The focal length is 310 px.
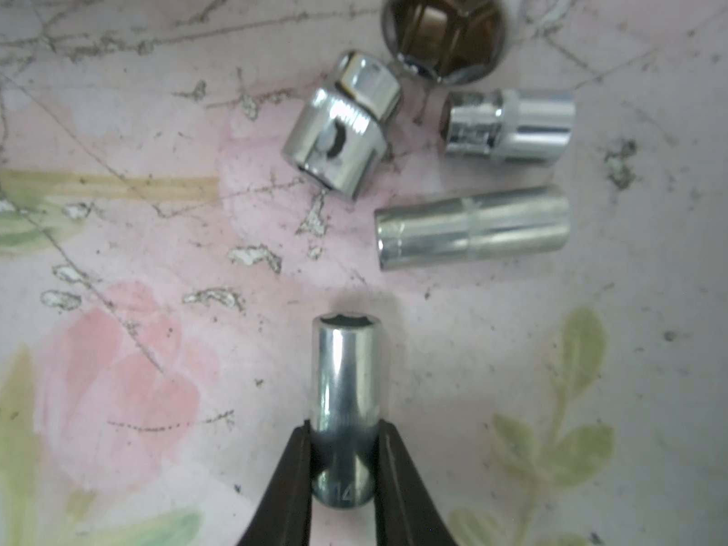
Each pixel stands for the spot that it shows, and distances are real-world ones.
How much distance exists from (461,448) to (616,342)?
0.054 metres

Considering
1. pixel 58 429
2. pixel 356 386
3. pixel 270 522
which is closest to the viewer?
pixel 270 522

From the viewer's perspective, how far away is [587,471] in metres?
0.100

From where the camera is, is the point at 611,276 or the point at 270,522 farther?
the point at 611,276

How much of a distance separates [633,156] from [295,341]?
0.366 feet

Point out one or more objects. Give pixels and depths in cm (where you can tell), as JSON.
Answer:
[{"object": "slim socket", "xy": [346, 372]}, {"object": "worktop", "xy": [144, 235], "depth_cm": 9.7}]

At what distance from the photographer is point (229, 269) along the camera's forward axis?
98 mm

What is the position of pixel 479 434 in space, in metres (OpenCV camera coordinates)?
(0.035, 0.047, 0.100)

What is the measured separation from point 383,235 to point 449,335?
0.125 feet

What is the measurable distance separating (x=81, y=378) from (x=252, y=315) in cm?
6.8

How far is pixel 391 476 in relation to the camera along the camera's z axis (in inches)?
2.82

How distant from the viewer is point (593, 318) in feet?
0.316

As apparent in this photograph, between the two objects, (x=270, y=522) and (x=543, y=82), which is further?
(x=543, y=82)

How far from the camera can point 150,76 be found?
0.094m

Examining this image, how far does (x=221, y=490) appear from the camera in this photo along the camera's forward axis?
0.339ft

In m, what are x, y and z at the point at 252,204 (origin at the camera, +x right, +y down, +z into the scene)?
(-0.036, -0.021, 0.096)

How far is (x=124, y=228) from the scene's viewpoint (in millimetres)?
97

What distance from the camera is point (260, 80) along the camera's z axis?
9.3 cm
